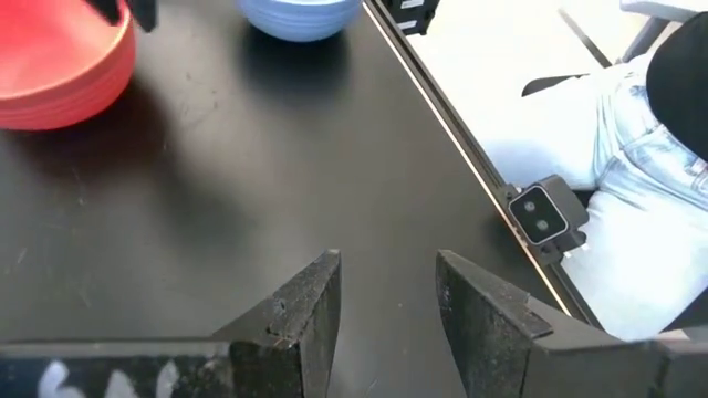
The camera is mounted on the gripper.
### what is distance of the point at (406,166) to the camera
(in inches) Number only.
13.0

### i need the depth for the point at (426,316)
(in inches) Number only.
10.9

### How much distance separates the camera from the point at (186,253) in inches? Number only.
10.2

